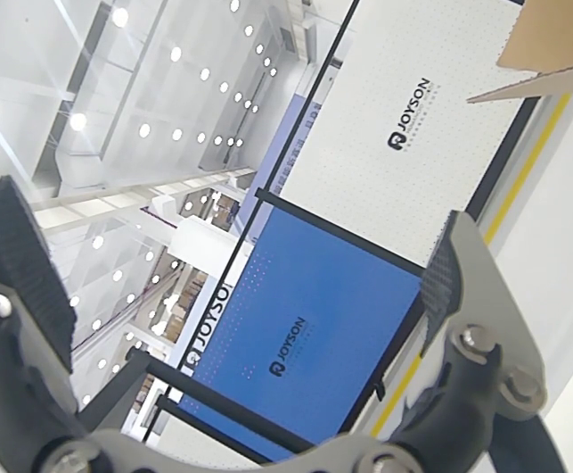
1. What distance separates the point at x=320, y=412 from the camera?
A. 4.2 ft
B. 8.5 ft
B
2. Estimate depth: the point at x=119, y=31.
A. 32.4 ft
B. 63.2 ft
A
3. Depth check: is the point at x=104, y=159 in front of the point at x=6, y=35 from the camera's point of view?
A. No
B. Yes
A
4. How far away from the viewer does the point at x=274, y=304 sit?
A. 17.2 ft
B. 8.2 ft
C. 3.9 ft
B
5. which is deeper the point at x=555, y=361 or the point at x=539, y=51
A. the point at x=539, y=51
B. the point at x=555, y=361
B
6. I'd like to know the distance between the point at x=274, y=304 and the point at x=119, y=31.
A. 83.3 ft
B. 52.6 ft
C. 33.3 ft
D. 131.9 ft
C
